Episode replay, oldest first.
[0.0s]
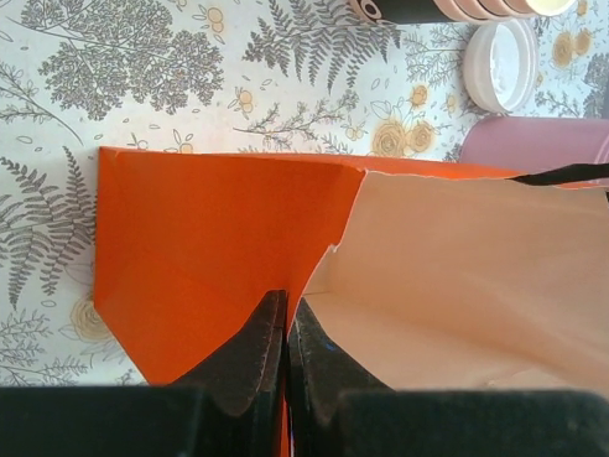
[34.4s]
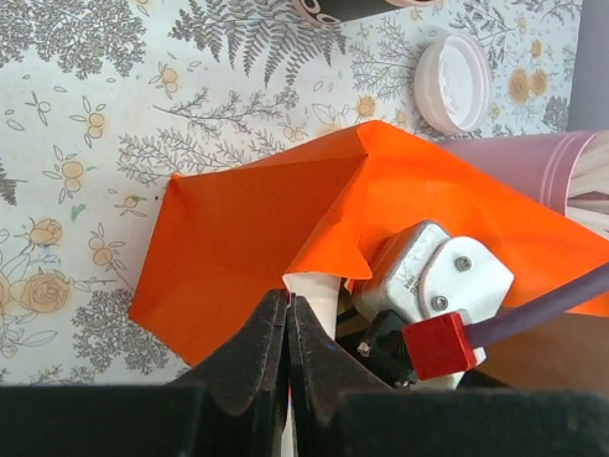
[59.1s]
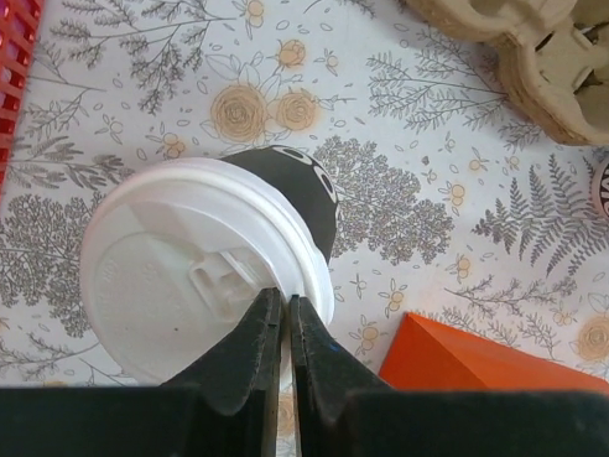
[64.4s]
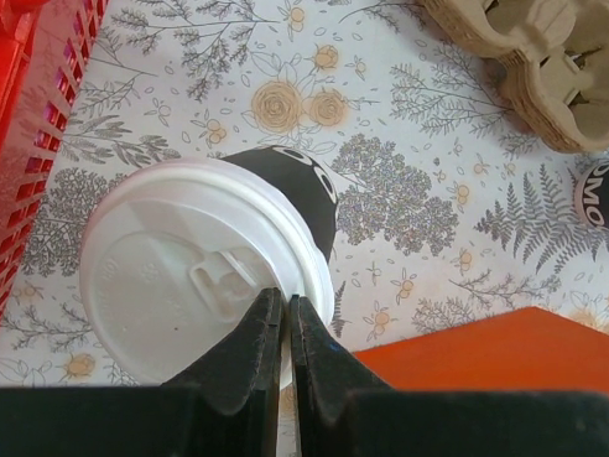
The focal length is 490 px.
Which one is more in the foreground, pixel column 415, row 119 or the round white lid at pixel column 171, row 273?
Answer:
round white lid at pixel column 171, row 273
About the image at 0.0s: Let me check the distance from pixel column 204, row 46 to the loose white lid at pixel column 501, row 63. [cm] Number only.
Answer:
30.4
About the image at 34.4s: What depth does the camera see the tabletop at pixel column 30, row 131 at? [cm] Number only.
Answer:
29.8
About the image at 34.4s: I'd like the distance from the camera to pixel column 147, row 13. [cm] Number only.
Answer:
33.2
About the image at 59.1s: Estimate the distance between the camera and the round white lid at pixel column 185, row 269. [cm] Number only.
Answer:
14.9
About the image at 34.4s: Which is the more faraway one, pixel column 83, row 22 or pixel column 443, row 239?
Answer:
pixel column 83, row 22
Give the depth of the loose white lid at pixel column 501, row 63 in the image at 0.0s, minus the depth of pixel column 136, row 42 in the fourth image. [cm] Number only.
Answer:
14.0
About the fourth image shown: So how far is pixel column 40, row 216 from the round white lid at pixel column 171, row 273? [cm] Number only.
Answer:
24.5
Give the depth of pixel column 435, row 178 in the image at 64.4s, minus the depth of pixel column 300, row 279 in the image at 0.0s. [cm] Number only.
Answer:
29.0
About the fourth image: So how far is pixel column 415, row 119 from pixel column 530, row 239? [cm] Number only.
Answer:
16.0
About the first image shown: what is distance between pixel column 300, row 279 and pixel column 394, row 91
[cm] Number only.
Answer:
35.5
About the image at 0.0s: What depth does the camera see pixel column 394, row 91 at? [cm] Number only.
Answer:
44.8
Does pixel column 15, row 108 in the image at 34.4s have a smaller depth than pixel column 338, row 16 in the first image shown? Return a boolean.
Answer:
True
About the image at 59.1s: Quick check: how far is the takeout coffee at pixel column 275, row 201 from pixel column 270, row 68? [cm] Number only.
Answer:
22.3
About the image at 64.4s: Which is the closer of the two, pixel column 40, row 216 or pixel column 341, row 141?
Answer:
pixel column 40, row 216
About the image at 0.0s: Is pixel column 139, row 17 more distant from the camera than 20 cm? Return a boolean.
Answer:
True
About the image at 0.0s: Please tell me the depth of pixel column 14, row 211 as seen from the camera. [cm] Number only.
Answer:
29.9
